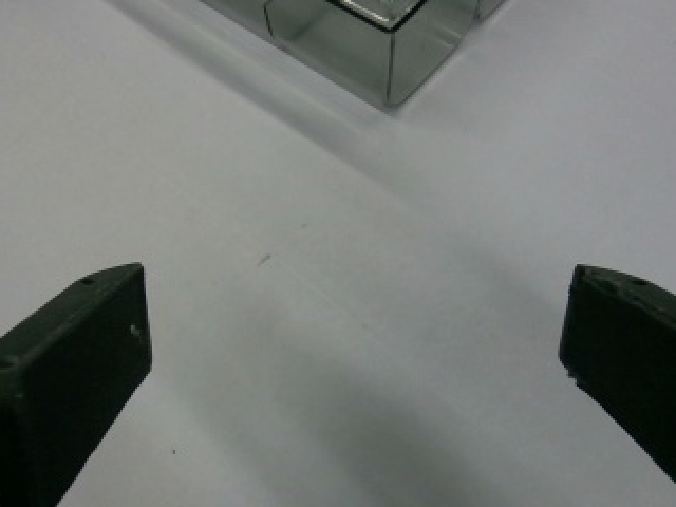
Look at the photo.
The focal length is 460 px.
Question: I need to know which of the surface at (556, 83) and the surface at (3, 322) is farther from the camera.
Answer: The surface at (556, 83).

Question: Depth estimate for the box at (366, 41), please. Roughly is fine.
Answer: 154 millimetres.

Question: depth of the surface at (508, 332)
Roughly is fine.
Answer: 150 millimetres.

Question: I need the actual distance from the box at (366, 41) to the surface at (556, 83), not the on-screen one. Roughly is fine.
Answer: 87 millimetres.

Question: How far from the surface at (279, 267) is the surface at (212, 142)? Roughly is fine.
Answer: 64 millimetres.

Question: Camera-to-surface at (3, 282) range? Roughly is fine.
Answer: 164 millimetres.

